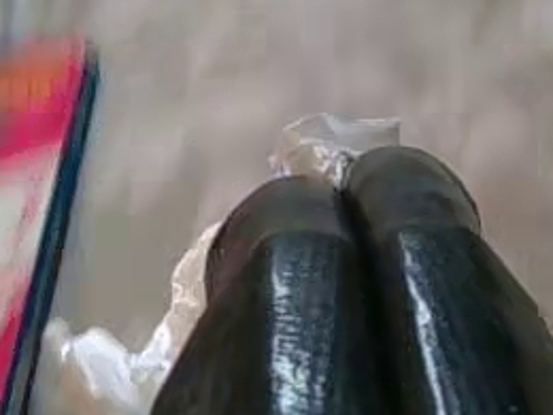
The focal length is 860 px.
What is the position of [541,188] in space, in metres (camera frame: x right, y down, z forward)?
(0.079, -0.006, 0.250)

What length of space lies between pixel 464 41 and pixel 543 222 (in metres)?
0.08

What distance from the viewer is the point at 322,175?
97 millimetres

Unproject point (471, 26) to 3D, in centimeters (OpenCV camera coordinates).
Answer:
(6.9, -6.4, 29.6)

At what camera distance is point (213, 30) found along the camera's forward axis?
31.7 cm

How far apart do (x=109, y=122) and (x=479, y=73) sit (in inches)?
5.03

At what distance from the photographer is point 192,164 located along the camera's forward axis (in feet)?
0.92

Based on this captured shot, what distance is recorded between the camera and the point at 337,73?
29.4 centimetres

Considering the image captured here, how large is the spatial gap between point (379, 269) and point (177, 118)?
0.23 m

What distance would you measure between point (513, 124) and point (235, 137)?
9.1 cm

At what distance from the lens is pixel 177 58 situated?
0.31 m

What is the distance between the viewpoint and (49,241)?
265 mm

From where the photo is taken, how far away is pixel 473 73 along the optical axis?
0.928 feet

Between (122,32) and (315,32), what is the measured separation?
0.244 feet

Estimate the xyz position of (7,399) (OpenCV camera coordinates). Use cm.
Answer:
(-7.2, 5.2, 23.3)

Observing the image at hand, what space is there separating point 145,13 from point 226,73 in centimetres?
5.0

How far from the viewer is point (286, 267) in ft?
0.22

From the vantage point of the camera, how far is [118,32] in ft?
1.07
